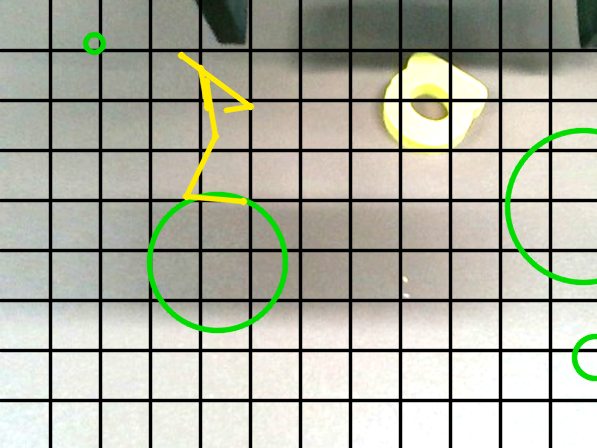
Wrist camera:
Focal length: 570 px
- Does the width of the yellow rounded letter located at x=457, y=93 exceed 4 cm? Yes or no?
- no
